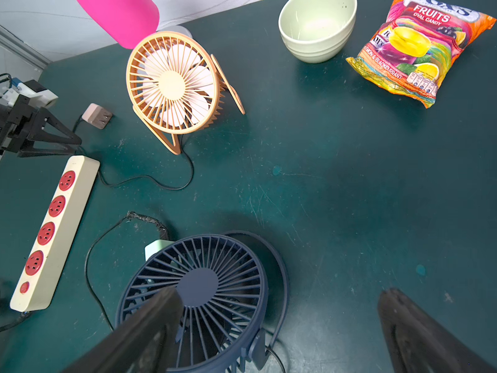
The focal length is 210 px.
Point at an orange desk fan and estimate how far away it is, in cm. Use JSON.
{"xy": [176, 80], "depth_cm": 31.1}
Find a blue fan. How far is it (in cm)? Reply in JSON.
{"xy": [213, 269], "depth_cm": 21.1}
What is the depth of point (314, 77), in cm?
36.3
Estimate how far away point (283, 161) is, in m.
0.325
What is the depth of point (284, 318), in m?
0.254
